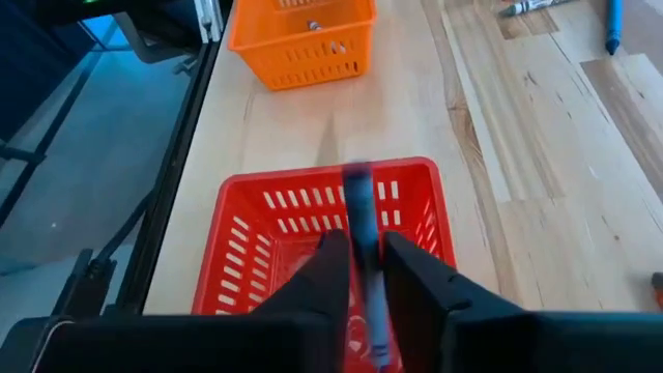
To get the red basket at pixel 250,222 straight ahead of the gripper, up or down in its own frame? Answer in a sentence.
Shift down.

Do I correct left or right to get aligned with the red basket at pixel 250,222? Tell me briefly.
Left for the red basket at pixel 250,222.

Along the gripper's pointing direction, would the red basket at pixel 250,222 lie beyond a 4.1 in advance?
no

